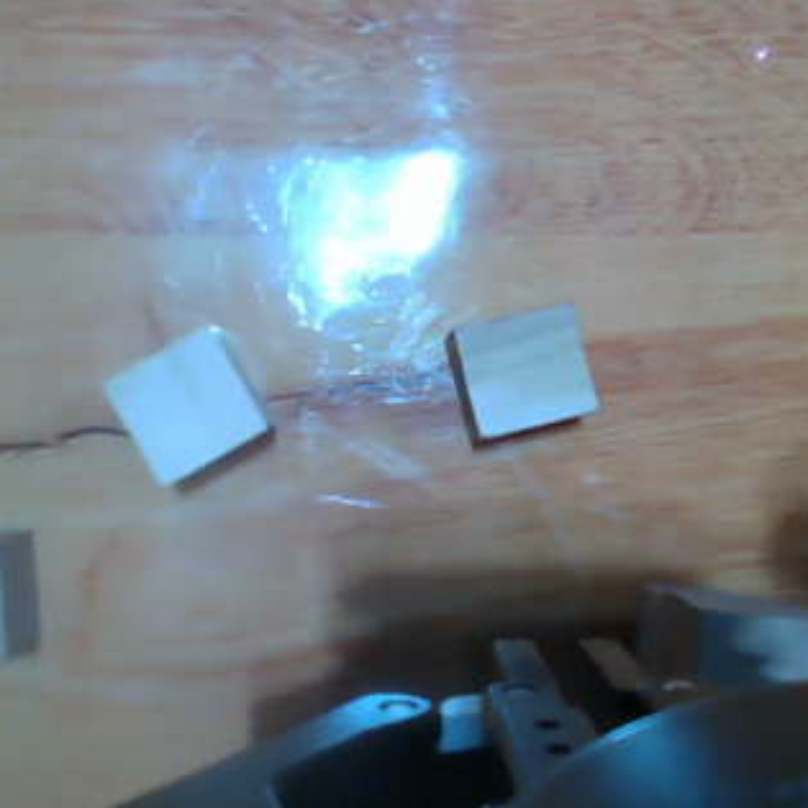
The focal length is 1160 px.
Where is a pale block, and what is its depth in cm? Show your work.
Pixel: (516, 355)
Endpoints: (460, 387), (584, 356)
Span in pixels = √((584 - 460)² + (387 - 356)²) = 128 px
Real span ≈ 3.1 cm
Depth = focal length · real span / span in pixels = 1160 · 3.1 / 128 = 28.1 cm
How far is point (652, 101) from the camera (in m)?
0.310
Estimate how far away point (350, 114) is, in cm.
30.9
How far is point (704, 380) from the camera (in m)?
0.311
